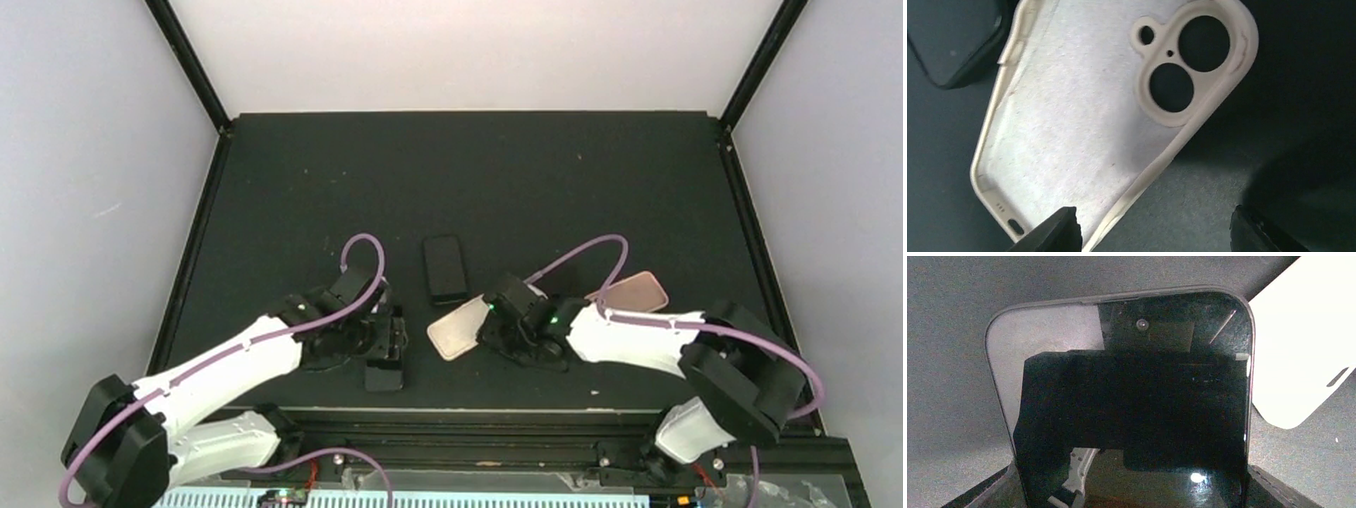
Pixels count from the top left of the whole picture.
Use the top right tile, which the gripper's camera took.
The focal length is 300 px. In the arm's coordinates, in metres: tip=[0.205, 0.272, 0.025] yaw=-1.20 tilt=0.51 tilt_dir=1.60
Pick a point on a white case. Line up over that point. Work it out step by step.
White case: pixel (1097, 110)
Going straight down, the gripper lands at: (1179, 194)
Error right in the picture ≈ -0.035 m
Error up in the picture ≈ 0.029 m
Picture right, in the arm's axes = (cos(yaw), sin(yaw)) = (cos(-1.20), sin(-1.20)) = (0.362, -0.932)
Picture up, in the arm's axes = (-sin(yaw), cos(yaw)) = (0.932, 0.362)
Move = error right * picture right + error up * picture up = -0.035 * (0.362, -0.932) + 0.029 * (0.932, 0.362) = (0.014, 0.043) m
Target = tip + move = (0.205, 0.272) + (0.014, 0.043) = (0.219, 0.315) m
Length of the move = sqrt(0.014^2 + 0.043^2) = 0.045 m
Lined up before moving (within 0.02 m)? 0.045 >= 0.02, so no
